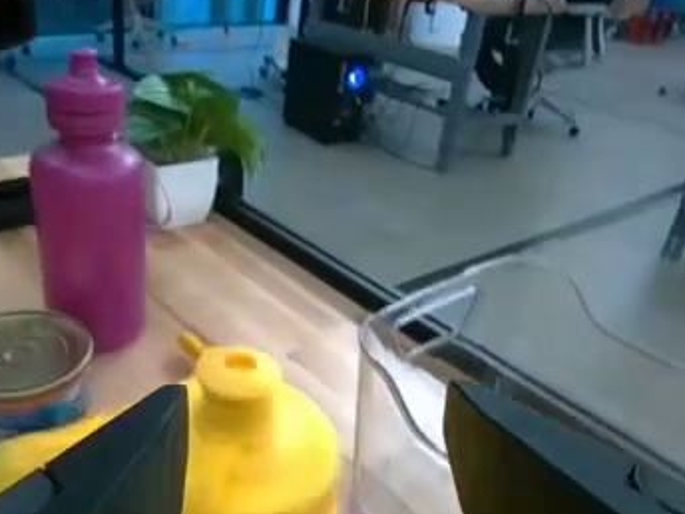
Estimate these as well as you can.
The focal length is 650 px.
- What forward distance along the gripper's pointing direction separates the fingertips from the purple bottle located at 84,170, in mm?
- Around 299 mm to go.
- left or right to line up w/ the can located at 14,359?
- Hmm, left.
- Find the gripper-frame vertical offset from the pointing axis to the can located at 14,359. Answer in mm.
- The gripper should go 105 mm down.
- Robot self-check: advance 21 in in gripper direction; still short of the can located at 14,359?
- No
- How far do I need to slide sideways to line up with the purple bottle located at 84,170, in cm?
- 12.3 cm to the left or so.
